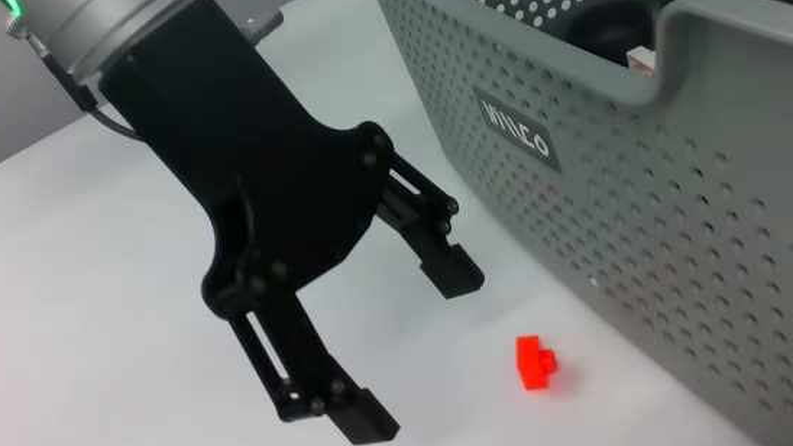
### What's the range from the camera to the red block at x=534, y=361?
36.1cm

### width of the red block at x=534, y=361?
1.6cm

